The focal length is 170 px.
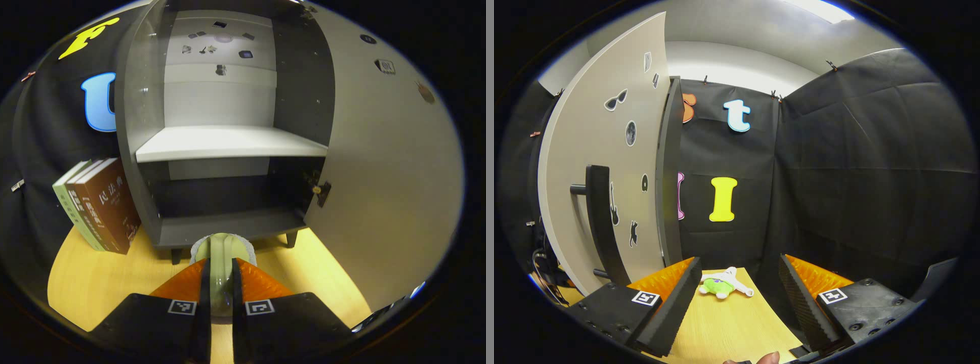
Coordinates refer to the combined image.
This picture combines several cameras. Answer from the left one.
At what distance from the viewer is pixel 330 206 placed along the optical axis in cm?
27.6

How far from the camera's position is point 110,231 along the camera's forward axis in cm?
29.7

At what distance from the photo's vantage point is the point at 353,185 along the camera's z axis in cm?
22.5

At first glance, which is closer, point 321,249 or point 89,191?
point 89,191

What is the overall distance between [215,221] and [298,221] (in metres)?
0.191

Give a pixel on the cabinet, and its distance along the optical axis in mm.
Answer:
(221, 146), 229 mm

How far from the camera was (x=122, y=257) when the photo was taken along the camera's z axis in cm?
31.6

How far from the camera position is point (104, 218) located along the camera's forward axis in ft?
0.919

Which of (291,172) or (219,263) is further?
(291,172)

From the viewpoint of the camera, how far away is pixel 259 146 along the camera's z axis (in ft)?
0.786

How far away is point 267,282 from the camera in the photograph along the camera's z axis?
87 mm

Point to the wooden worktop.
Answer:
(100, 283)

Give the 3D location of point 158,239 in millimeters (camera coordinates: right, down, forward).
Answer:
(-160, 127, 262)

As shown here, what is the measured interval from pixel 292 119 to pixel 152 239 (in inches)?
18.94

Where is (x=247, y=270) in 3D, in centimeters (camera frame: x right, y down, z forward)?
(0.6, 7.4, 10.4)

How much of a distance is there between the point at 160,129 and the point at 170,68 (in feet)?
0.764

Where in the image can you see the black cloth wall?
[45,131]

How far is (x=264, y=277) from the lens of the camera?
0.094 m

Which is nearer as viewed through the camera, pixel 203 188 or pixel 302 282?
pixel 302 282

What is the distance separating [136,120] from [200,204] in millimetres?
265
